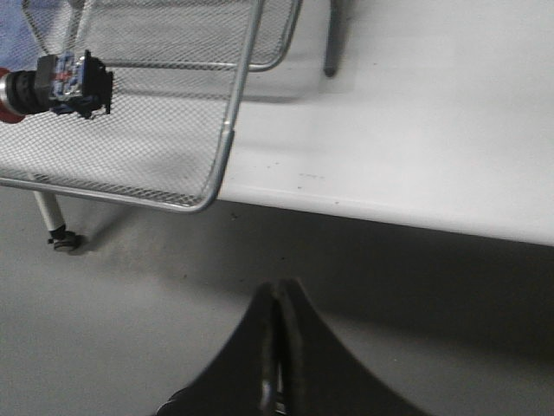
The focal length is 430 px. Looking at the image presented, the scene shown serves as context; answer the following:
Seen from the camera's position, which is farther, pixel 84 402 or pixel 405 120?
pixel 84 402

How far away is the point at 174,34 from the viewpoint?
0.418 meters

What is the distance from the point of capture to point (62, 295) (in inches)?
53.42

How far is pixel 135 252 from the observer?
1.329m

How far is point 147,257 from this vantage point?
131.0cm

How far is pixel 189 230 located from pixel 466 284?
0.772 m

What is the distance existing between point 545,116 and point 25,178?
1.230 ft

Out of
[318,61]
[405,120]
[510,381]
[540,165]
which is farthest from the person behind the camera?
[510,381]

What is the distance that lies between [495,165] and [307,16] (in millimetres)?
207

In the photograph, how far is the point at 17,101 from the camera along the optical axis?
0.919 ft

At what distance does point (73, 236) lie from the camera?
4.600ft

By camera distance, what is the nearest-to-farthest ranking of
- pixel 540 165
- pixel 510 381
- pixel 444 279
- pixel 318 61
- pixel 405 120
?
pixel 540 165
pixel 405 120
pixel 318 61
pixel 510 381
pixel 444 279

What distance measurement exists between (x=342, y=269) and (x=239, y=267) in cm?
29.4

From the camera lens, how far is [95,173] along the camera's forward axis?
0.399 meters

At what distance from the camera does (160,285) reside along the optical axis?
4.158 feet

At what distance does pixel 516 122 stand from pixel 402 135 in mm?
77

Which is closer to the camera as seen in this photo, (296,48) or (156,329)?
(296,48)

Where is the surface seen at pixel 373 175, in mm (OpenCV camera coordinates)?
(75, -17, 322)

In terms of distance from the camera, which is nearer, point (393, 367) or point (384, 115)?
point (384, 115)

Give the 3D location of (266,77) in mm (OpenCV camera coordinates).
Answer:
(-7, -107, 378)

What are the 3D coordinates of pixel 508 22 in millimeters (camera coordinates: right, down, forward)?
(182, -136, 334)

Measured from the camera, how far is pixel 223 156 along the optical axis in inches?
9.12

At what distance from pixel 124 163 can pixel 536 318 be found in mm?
949
